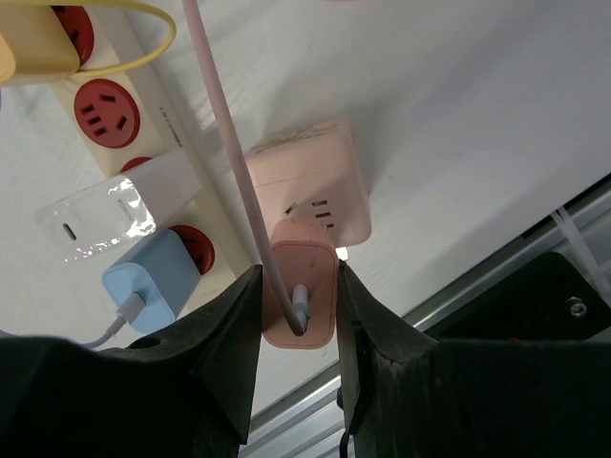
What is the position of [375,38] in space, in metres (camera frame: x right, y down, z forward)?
(0.034, -0.103, 0.203)

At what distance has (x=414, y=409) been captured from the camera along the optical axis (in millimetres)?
30

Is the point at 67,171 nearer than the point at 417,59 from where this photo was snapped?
No

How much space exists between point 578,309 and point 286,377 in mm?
270

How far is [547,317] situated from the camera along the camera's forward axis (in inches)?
9.85

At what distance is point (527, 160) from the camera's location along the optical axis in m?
0.222

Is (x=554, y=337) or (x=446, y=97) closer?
(x=446, y=97)

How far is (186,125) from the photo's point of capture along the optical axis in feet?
0.762

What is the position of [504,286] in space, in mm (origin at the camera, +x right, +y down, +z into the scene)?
(128, 40, 249)

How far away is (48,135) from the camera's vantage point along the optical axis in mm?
244

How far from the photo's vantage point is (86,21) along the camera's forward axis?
186mm

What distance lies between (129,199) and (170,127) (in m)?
0.076

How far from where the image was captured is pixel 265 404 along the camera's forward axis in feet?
0.214

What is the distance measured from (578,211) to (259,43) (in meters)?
0.216

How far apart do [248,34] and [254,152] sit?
2.91 inches

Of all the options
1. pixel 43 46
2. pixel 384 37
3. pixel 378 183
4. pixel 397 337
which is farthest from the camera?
pixel 378 183

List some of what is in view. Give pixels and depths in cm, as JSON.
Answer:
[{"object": "cream power strip", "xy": [153, 105], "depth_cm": 20.9}, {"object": "pink adapter block", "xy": [310, 181], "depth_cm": 17.9}, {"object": "pink plug", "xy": [304, 286], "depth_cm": 11.7}]

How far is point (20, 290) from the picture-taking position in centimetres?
30.1
